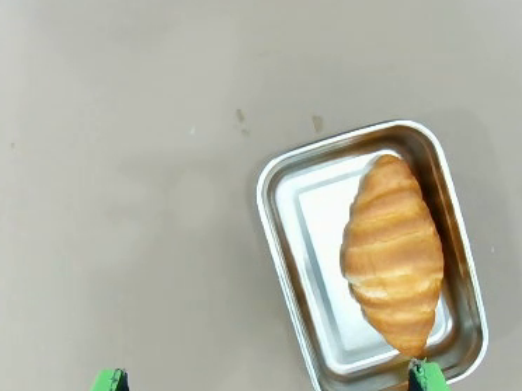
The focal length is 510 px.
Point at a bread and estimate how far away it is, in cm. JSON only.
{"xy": [390, 254], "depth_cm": 33.1}
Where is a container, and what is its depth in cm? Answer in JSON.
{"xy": [306, 189], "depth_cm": 36.9}
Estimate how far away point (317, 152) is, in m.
0.329
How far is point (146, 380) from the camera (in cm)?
39.5
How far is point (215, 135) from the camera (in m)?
0.374
